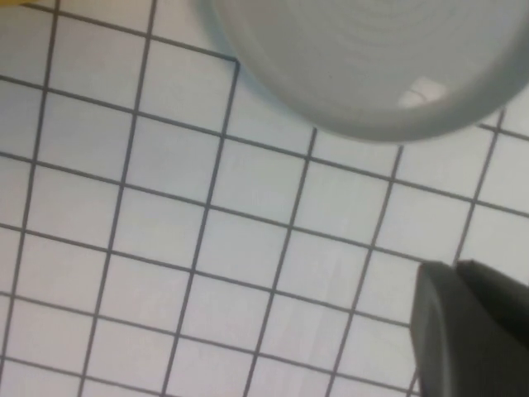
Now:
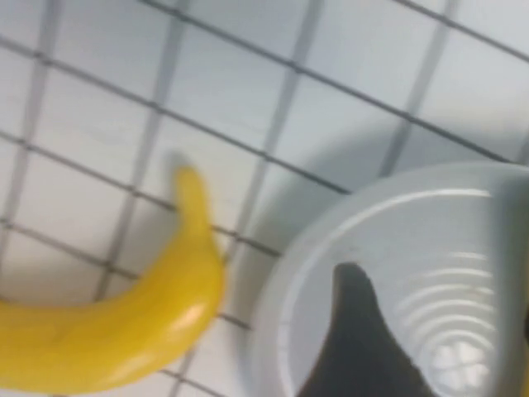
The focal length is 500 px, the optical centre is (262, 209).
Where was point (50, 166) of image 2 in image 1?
out of view
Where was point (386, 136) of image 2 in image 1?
out of view
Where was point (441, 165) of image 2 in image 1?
out of view
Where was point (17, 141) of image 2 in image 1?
out of view
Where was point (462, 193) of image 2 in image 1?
out of view
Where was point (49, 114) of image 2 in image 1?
out of view
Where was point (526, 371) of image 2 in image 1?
out of view
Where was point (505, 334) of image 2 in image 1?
out of view
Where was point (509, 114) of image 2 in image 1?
out of view
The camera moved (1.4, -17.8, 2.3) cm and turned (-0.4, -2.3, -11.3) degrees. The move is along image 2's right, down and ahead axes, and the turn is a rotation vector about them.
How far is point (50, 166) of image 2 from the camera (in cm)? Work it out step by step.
In image 1: out of view, so can't triangulate
Estimated depth: about 21.9 cm
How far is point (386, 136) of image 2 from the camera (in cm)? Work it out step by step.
In image 1: out of view, so can't triangulate
Estimated depth: about 21.1 cm
